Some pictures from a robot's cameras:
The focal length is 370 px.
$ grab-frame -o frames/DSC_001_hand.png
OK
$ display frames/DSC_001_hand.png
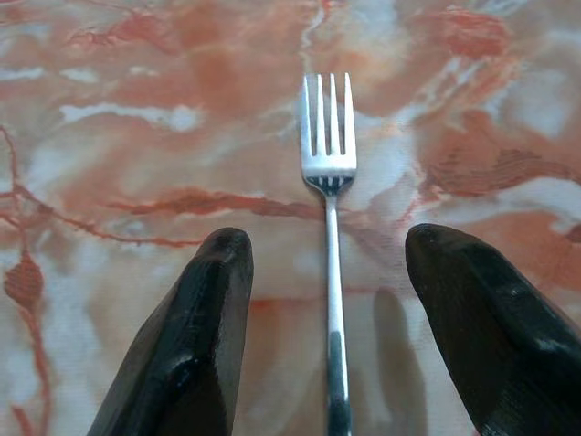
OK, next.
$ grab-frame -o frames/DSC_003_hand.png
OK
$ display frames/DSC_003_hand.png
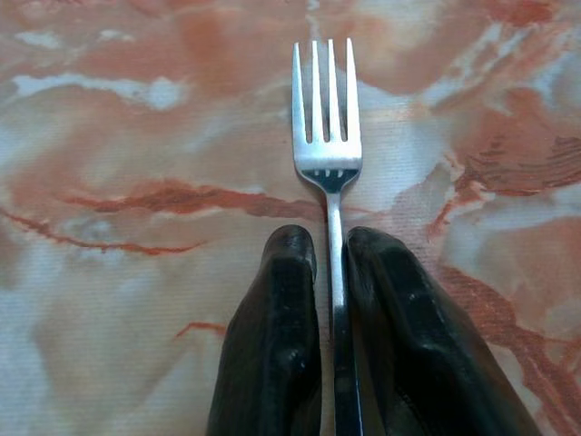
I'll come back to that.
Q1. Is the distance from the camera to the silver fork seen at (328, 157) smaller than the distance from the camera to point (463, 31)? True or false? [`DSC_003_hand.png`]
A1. True.

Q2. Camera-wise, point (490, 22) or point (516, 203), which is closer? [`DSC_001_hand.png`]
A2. point (516, 203)

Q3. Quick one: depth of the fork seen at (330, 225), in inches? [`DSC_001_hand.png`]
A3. 5.3

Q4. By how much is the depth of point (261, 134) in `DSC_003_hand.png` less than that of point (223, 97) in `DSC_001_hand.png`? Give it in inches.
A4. 2.0

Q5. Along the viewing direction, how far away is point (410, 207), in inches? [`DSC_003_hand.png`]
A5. 4.3

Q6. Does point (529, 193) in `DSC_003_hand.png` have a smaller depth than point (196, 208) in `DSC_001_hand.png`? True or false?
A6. True.

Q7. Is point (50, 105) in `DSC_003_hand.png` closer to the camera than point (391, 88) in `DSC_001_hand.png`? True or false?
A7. True.

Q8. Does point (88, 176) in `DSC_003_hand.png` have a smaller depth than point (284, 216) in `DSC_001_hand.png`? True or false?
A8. True.

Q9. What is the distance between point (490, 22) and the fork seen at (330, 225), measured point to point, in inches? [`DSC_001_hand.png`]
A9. 6.1

